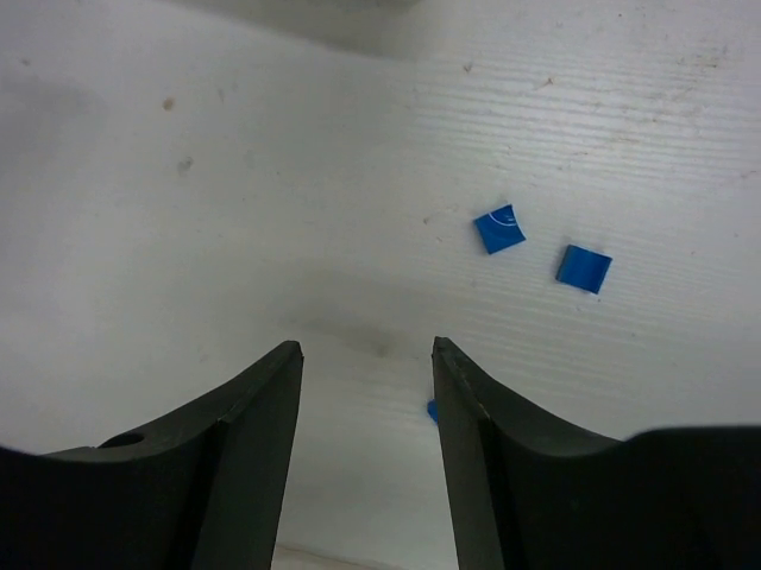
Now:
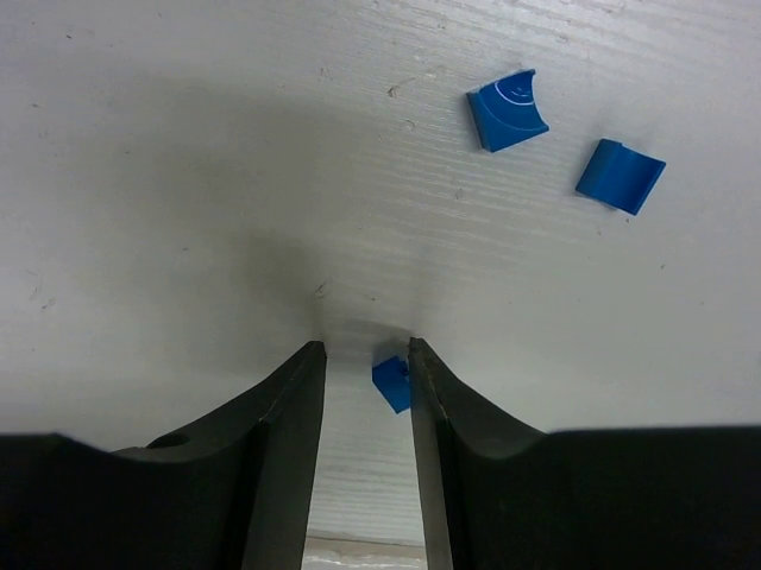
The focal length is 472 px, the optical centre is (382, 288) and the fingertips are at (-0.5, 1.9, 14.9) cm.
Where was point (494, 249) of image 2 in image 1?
[502, 322]
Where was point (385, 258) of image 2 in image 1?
[426, 328]
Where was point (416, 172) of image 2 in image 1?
[445, 270]
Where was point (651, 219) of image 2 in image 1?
[613, 298]
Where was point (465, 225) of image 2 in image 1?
[480, 304]
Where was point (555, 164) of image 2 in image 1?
[538, 262]
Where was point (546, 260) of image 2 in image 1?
[541, 330]
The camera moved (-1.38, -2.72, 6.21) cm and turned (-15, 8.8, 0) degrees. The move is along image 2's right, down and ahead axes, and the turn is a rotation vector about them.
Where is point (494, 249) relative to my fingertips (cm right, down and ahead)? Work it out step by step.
Same point in image 1: (502, 322)
Lens distortion: small
Without the rotation = (502, 322) rotated by (15, -8.8, 0) degrees = (428, 198)
Disparity in x = 428 - 494 = -66 px
Pixels from centre = 428 - 382 = 46 px
Depth = (focal length * move right - pixels from centre * move ahead) / disparity = (472 * (-1.38) - 46 * 6.21) / (-66) = (-651.36 - 285.66) / (-66) = -937.02 / (-66) = 14.2 cm
Right of the camera = (x - centre x) * depth / focal length = (494 - 382) * 14.2 / 472 = 3.4 cm
Down from the camera = (y - centre y) * depth / focal length = (249 - 288) * 14.2 / 472 = -1.2 cm
From the fingertips = (right, down, depth) - fingertips = (3.4, -1.2, 14.2) - (-0.5, 1.9, 14.9) = (3.9, -3.1, -0.7) cm
Between the fingers? no
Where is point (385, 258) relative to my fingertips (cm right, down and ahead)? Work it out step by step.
Same point in image 1: (426, 328)
Lens distortion: small
Without the rotation = (426, 328) rotated by (15, -8.8, 0) degrees = (353, 203)
Disparity in y = 203 - 258 = -55 px
Pixels from centre = 203 - 288 = -85 px
Depth = (focal length * move down - pixels from centre * move ahead) / disparity = (472 * (-2.72) - (-85) * 6.21) / (-55) = (-1283.84 - (-527.85)) / (-55) = -755.99 / (-55) = 13.7 cm
Right of the camera = (x - centre x) * depth / focal length = (385 - 382) * 13.7 / 472 = 0.1 cm
Down from the camera = (y - centre y) * depth / focal length = (258 - 288) * 13.7 / 472 = -0.9 cm
From the fingertips = (right, down, depth) - fingertips = (0.1, -0.9, 13.7) - (-0.5, 1.9, 14.9) = (0.6, -2.8, -1.2) cm
Between the fingers? no
